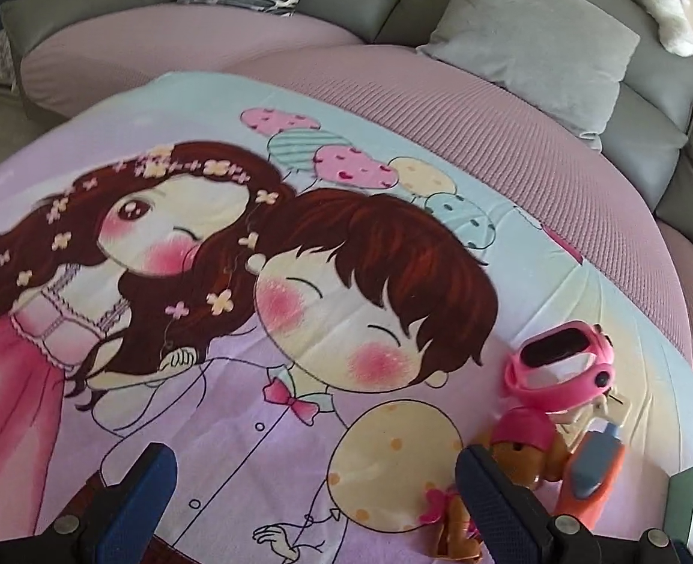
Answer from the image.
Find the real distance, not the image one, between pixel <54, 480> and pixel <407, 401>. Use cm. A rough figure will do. 16 centimetres
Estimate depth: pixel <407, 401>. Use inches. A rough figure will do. 6 inches
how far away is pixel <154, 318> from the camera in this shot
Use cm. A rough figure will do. 16 centimetres
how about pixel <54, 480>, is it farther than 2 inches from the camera yes
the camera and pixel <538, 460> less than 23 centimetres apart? yes
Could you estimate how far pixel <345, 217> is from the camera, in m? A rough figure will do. 0.22 metres
